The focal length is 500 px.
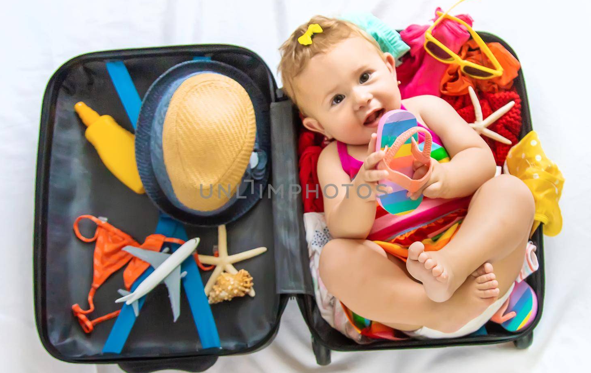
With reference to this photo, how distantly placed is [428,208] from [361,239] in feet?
0.47

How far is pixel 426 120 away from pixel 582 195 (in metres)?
0.43

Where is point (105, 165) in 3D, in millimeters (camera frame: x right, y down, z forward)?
(-418, -47, 1106)

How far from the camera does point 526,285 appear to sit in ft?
3.29

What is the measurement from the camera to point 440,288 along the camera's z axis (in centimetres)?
79

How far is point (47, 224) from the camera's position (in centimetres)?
103

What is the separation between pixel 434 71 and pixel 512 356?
0.62 m

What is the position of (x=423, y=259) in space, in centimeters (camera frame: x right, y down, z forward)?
(20, 11, 78)

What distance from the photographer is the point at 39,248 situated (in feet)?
3.27

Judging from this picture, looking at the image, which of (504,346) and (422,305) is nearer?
(422,305)

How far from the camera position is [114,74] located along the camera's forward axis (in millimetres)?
1101

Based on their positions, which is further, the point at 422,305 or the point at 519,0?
the point at 519,0

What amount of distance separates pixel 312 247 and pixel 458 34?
1.74ft

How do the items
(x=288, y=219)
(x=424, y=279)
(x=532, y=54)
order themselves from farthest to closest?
(x=532, y=54)
(x=288, y=219)
(x=424, y=279)

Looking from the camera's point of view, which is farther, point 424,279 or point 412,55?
point 412,55

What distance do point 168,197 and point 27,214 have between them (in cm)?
38

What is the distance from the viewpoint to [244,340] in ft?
3.34

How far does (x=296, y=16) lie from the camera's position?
128 centimetres

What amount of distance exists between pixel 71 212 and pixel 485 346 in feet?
3.05

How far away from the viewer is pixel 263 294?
3.45ft

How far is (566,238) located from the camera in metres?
1.12

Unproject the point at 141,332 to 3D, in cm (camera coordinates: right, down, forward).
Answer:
(-32, 30, 103)

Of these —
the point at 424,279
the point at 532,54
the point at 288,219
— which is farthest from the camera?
the point at 532,54
